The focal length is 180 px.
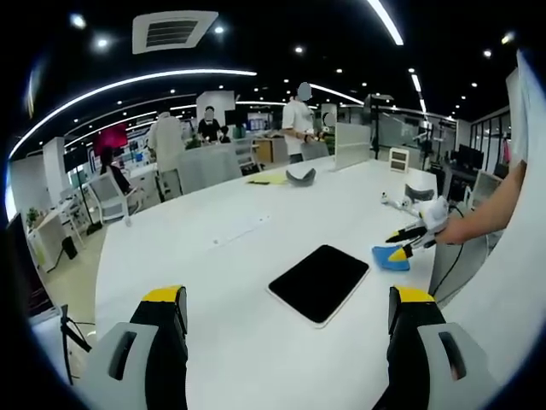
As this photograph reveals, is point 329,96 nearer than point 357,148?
No

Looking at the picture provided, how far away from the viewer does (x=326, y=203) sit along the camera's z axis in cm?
79.8

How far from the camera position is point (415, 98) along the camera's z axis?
402.5 centimetres

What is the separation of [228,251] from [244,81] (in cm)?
588.3

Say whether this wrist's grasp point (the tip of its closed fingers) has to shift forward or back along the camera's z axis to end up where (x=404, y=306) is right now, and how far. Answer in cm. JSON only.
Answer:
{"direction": "back", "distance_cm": 5.1}

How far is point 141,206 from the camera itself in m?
1.639

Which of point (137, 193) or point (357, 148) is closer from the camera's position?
point (357, 148)

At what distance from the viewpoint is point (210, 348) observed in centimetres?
24.5

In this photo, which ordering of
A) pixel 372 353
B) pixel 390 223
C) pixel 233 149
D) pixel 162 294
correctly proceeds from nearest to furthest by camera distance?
pixel 162 294
pixel 372 353
pixel 390 223
pixel 233 149

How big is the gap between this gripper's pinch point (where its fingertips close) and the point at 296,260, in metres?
0.369

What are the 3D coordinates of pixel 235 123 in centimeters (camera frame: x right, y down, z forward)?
(-113.7, -196.7, 371.1)

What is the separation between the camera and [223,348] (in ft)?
0.823

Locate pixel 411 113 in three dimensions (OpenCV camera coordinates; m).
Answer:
(4.375, -3.311, 4.434)

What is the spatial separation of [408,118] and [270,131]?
4.849m

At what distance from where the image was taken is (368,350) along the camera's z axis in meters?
0.230

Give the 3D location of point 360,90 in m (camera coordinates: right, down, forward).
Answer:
(2.528, -3.972, 4.694)

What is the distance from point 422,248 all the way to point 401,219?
0.193 m

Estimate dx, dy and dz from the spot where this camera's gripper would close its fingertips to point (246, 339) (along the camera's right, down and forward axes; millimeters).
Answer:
(-69, 196, 149)

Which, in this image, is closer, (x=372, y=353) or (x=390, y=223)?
(x=372, y=353)

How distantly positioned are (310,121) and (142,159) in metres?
5.044

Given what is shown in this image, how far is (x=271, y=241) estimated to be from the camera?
56.5 centimetres

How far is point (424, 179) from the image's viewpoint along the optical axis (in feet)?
3.795

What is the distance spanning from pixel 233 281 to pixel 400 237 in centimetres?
45.1

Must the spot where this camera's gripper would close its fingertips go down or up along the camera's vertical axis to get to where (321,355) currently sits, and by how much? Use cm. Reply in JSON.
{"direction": "down", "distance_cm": 20.8}

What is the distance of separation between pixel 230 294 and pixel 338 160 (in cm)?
120.1

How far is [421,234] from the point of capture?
36.8 centimetres

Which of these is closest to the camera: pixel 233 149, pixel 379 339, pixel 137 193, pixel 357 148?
pixel 379 339
